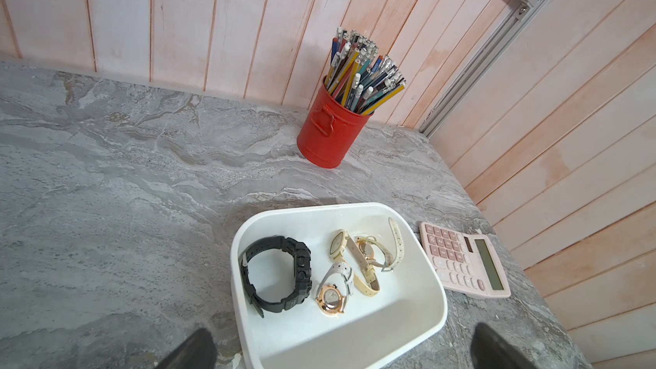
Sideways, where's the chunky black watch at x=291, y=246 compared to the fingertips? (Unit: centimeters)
5.8 centimetres to the left
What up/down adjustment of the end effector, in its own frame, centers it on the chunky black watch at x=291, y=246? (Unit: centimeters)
9.7 centimetres down
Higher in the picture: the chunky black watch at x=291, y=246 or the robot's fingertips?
the chunky black watch at x=291, y=246
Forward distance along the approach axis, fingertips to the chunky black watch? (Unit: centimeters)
17.1 centimetres
